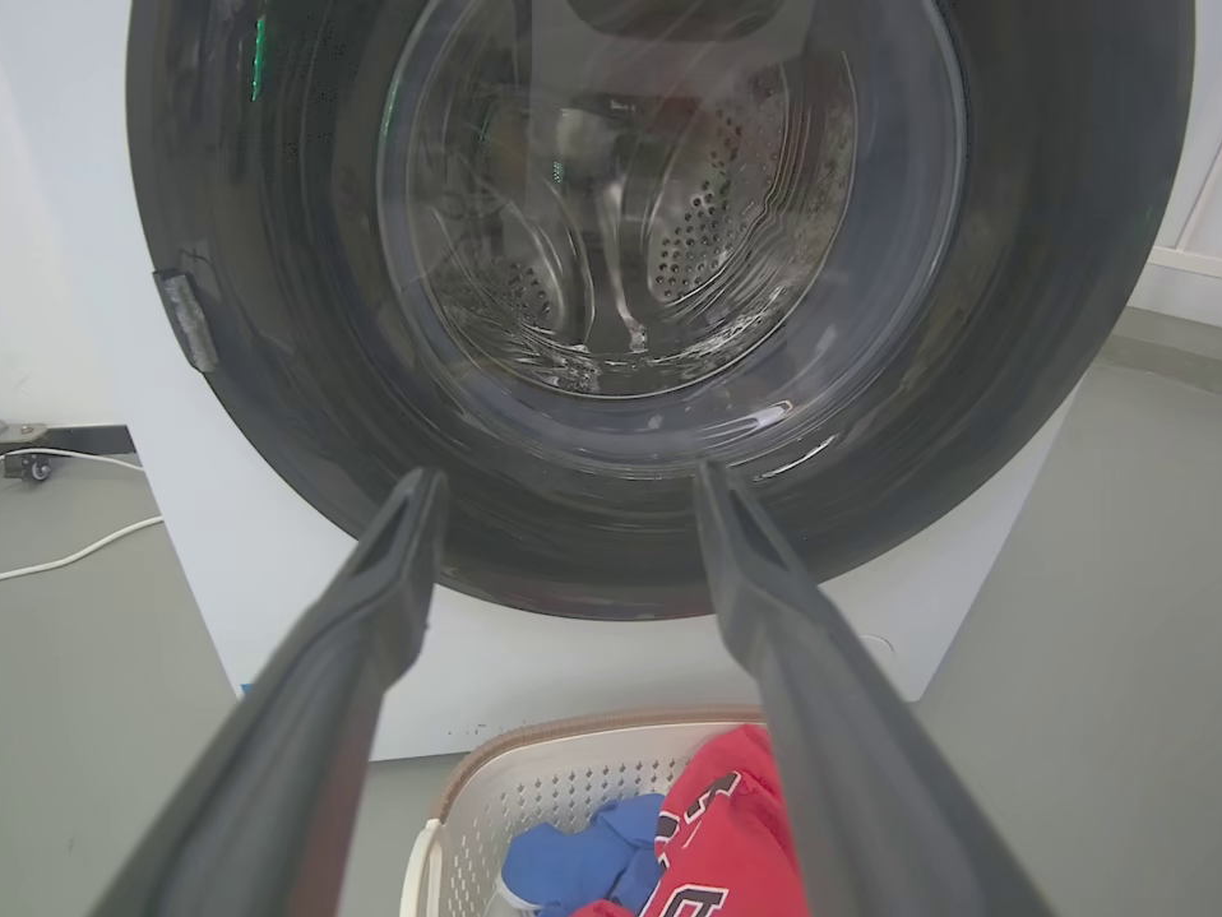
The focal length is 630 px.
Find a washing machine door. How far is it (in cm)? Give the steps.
Location: (297, 383)
Endpoints: (166, 310), (1120, 310)
Span in pixels = 1120 - 166 = 954 px
True span ≈ 48.8 cm
Depth = focal length · true span / span in pixels = 630 · 48.8 / 954 = 32.2 cm
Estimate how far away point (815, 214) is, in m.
0.384
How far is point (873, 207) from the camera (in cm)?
37.2
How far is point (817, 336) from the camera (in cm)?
41.6
